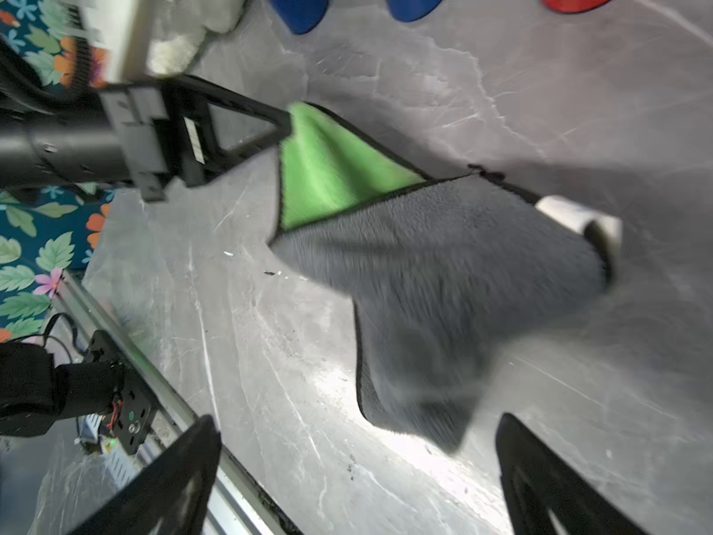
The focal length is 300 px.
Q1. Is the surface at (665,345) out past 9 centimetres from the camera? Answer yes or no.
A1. Yes

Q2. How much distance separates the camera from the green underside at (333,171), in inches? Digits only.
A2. 8.1

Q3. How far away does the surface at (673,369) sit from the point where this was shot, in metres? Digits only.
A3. 0.175

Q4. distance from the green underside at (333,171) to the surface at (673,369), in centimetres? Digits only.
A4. 22.8

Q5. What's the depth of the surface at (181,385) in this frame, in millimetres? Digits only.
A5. 372

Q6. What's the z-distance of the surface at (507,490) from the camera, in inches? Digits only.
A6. 3.4

